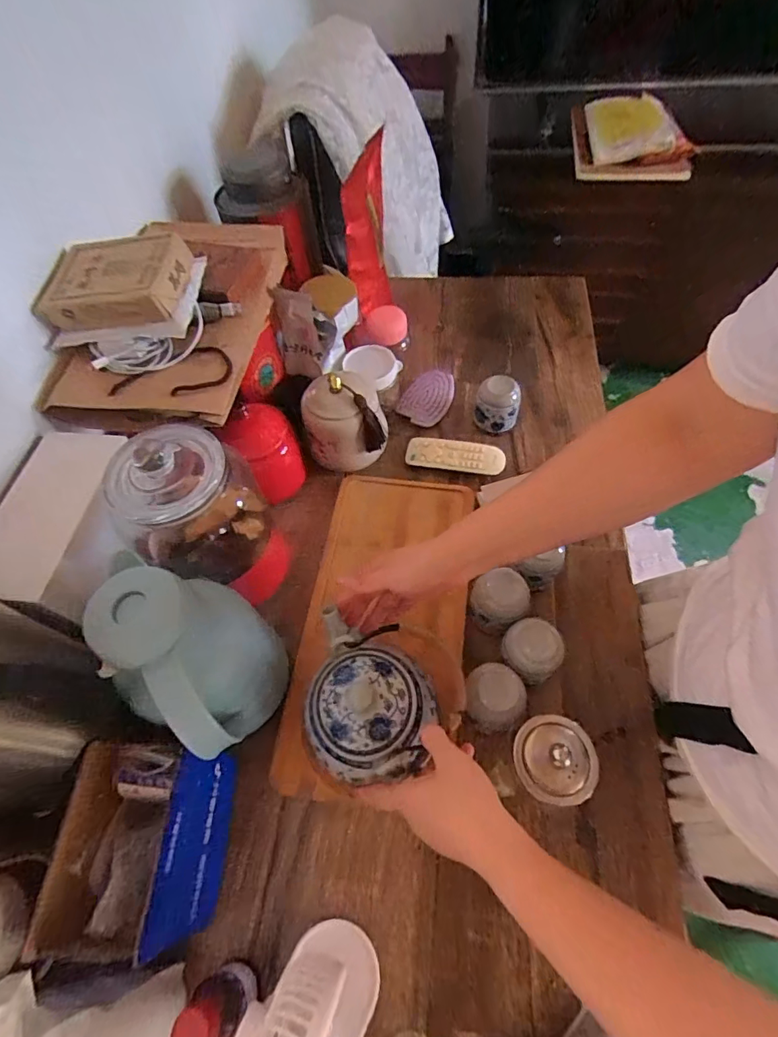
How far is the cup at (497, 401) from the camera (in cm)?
73.3
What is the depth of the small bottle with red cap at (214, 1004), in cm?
39.7
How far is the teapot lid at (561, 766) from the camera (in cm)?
43.8
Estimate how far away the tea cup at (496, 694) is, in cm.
50.5
